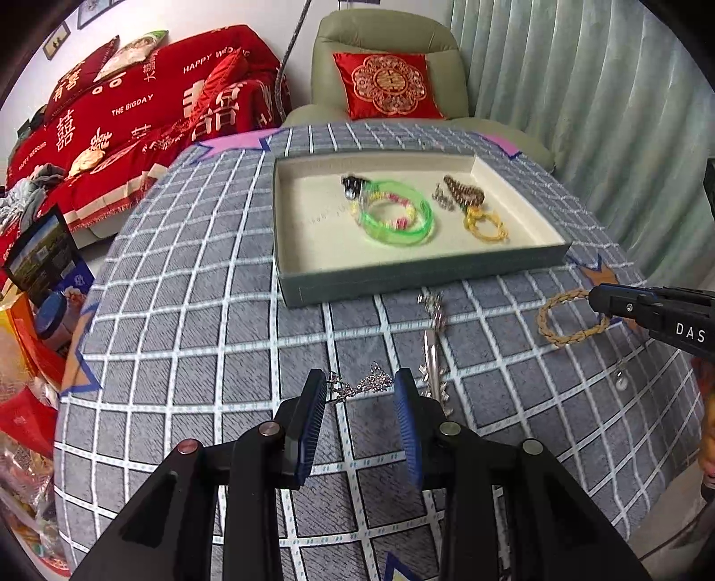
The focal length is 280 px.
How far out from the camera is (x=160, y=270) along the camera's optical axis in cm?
21.7

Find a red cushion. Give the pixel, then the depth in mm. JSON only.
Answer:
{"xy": [387, 85], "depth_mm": 842}

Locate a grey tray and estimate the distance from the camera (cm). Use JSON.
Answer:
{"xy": [420, 275], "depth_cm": 20.4}

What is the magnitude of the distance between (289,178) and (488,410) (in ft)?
1.065

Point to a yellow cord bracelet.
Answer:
(485, 226)

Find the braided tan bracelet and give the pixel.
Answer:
[568,317]

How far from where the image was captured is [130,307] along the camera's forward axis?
0.617 feet

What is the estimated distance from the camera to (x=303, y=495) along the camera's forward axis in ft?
0.408

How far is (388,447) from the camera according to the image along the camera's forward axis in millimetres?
145

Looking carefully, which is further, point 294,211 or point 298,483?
point 294,211

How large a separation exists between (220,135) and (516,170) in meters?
0.885

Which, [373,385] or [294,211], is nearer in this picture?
[373,385]

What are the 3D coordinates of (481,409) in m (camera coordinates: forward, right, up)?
(0.159, 0.079, -0.067)

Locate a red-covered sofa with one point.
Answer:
(134, 116)

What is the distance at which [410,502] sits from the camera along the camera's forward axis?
12.4 cm

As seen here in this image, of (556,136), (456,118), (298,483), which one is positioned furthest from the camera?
(456,118)

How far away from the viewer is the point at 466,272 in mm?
217

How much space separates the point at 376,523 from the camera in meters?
0.116

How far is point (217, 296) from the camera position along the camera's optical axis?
202mm

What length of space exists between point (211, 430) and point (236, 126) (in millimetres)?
950

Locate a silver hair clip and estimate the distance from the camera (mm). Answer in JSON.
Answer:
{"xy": [431, 349], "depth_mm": 176}

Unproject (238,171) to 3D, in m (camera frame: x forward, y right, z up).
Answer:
(0.341, -0.179, 0.196)

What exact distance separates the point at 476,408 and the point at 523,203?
264 millimetres
